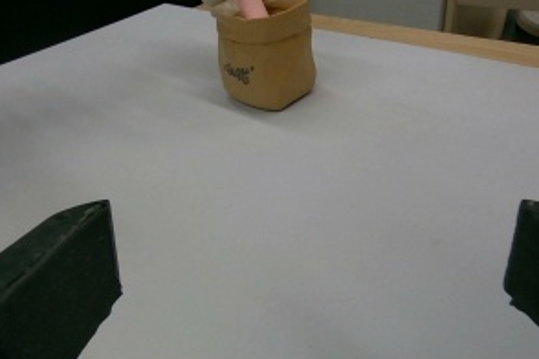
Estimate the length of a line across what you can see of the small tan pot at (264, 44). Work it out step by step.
Physical size ≈ 7.5 cm
Opposite edges: (218, 53), (310, 48)
Size in pixels = √((310 - 218)² + (53 - 48)²) = 92 px
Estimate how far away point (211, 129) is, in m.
0.326
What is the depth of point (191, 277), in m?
0.209
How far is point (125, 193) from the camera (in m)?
0.274
